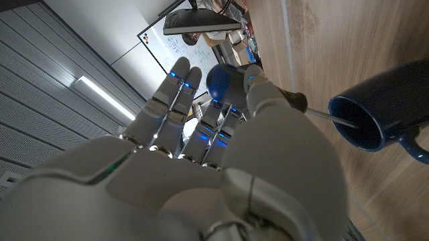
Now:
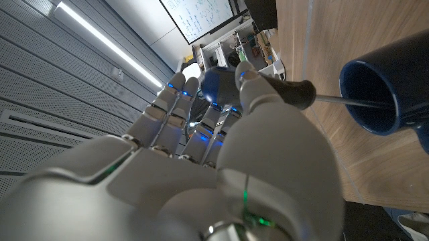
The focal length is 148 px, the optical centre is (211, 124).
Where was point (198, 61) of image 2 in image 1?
[197, 116]
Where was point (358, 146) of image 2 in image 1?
[366, 179]
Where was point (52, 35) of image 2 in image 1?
[69, 101]
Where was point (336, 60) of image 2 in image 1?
[322, 103]
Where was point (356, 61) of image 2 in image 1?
[338, 96]
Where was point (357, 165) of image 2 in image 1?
[372, 201]
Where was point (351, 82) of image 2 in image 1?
[337, 113]
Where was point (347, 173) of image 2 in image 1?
[366, 214]
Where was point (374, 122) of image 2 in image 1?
[366, 141]
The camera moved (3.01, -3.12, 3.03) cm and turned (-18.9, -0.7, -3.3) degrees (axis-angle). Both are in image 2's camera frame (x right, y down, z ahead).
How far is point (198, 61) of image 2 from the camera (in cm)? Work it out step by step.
In image 1: (197, 116)
Lens distortion: small, but non-square pixels can throw off triangulation
Estimated depth ≈ 249.0 cm
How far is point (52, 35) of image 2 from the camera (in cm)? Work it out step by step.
In image 1: (69, 101)
Lens distortion: small, but non-square pixels can throw off triangulation
Estimated depth ≈ 125.4 cm
